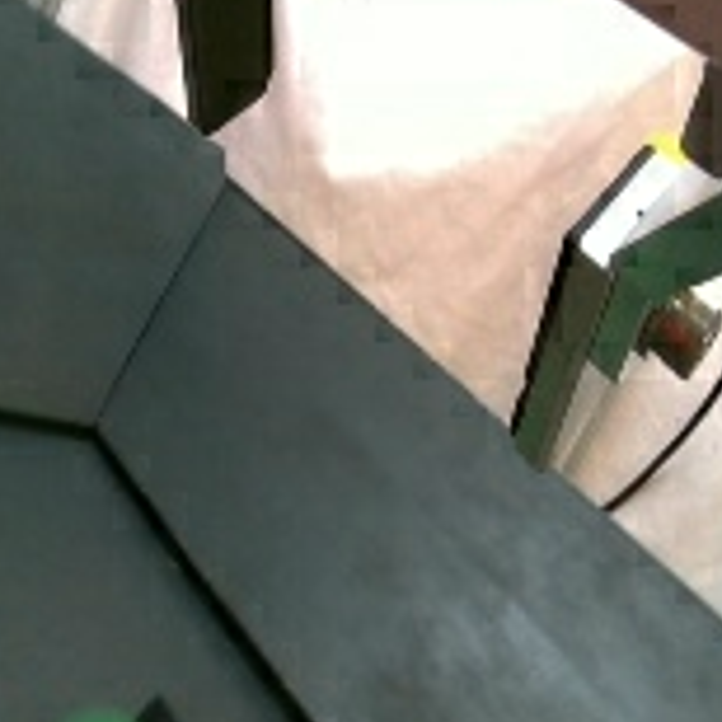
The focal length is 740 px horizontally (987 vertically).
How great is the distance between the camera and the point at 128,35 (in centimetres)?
85.9

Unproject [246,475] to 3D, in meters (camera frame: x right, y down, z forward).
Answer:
(-0.071, 0.054, 0.452)

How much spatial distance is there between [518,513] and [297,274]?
214 mm

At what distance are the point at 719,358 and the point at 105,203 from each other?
1.432 ft

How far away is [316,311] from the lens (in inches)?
20.98

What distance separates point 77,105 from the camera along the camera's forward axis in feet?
1.600

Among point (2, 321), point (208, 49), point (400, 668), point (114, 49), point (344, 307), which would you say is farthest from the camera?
point (114, 49)

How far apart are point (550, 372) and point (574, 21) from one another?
1.751ft

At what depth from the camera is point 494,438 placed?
0.476 metres

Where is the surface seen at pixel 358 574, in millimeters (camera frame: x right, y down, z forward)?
(-2, 91, 416)

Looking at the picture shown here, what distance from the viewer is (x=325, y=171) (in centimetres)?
67.0

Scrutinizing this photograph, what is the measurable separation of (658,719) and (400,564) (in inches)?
5.72

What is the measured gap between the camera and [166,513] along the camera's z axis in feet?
1.430

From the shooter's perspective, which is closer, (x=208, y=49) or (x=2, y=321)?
(x=208, y=49)

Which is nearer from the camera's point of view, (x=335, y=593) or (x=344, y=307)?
(x=335, y=593)

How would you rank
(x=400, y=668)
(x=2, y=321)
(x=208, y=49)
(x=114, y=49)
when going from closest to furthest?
(x=208, y=49), (x=400, y=668), (x=2, y=321), (x=114, y=49)

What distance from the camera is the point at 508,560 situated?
1.399ft

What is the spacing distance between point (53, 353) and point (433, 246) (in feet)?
1.024

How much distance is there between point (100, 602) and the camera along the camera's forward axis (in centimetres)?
35.1

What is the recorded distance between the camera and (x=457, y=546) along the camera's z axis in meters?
0.430

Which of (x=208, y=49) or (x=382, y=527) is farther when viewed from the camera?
(x=382, y=527)

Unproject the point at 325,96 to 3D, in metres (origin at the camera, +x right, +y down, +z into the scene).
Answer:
(-0.033, -0.183, 0.683)

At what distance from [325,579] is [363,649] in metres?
0.039
